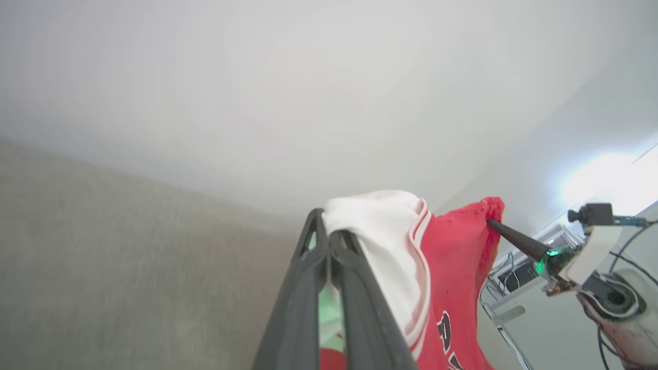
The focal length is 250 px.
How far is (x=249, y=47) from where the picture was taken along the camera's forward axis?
11.71 inches

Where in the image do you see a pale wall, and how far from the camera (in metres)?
(308, 77), 0.342 metres

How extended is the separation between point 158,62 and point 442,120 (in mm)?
451

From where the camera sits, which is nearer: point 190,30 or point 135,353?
point 135,353

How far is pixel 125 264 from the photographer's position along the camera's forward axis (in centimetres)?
19.1

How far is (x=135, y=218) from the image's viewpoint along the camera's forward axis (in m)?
0.226

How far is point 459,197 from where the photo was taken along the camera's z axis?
2.166ft

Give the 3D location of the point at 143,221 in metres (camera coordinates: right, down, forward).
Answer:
(-0.166, 0.040, 0.228)

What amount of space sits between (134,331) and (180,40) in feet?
0.910

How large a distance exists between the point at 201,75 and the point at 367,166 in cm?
30.8

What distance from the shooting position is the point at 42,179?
0.202m

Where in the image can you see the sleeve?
(385,246)

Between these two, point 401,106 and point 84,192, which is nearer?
point 84,192

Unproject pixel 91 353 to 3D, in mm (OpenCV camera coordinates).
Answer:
(-139, 105, 142)

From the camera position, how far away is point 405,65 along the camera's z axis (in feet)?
1.235

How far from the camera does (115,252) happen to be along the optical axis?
19.3cm

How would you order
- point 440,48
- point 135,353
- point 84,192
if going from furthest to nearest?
point 440,48 → point 84,192 → point 135,353

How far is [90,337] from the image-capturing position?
147 millimetres

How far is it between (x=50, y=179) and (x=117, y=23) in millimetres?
165
